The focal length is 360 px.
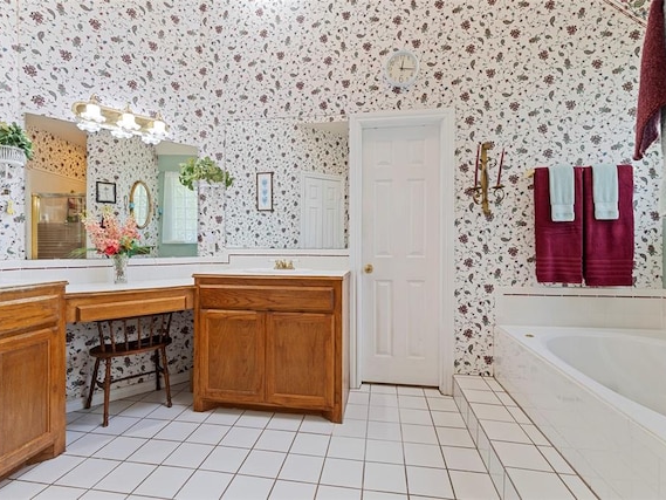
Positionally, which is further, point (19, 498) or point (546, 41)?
point (546, 41)

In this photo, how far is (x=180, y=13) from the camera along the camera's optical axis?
2.75 m

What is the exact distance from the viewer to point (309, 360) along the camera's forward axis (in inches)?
87.8

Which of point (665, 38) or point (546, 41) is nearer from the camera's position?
point (665, 38)

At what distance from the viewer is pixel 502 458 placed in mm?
1629

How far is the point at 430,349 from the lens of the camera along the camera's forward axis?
2749mm

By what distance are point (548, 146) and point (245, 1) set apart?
2.58 meters

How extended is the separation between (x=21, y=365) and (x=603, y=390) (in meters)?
2.57

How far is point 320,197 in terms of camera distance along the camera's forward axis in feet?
9.30

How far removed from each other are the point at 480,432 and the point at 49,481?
214cm

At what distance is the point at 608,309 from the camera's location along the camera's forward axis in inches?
96.4

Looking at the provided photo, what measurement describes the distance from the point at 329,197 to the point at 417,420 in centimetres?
168

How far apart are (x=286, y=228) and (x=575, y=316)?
2153 millimetres

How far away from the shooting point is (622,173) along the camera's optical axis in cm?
232

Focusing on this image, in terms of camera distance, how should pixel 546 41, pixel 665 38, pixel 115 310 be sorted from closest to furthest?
pixel 665 38 < pixel 115 310 < pixel 546 41

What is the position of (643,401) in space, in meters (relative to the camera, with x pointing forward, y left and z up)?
(2.01, -1.69, -0.83)

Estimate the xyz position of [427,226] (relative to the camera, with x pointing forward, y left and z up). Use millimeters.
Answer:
(2747, -720, 177)

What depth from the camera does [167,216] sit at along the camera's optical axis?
2713mm

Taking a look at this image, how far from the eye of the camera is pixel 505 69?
2.57m

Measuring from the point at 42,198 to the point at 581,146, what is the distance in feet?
11.6

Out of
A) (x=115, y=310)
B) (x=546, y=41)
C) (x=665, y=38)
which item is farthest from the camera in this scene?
(x=546, y=41)

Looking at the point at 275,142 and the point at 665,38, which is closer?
the point at 665,38

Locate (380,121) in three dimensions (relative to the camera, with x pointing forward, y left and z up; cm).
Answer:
(271, -36, 97)
